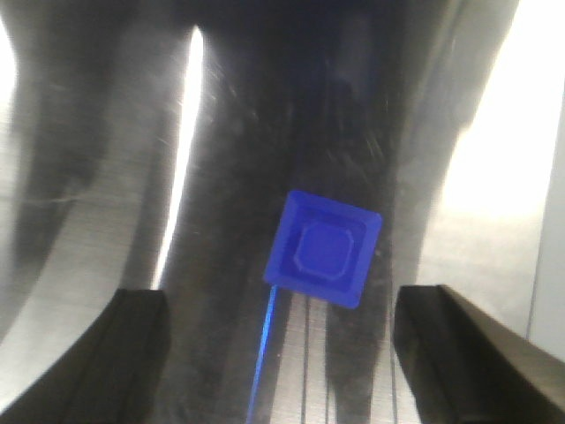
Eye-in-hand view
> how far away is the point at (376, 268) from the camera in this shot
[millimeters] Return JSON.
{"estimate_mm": 265}
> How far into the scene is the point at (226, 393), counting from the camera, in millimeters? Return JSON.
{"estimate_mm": 262}
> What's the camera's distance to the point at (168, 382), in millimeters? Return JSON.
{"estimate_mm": 264}
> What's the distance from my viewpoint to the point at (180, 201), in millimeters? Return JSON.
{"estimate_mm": 272}
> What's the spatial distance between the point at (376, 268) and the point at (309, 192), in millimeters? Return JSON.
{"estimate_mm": 61}
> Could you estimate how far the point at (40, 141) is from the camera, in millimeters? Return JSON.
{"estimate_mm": 278}
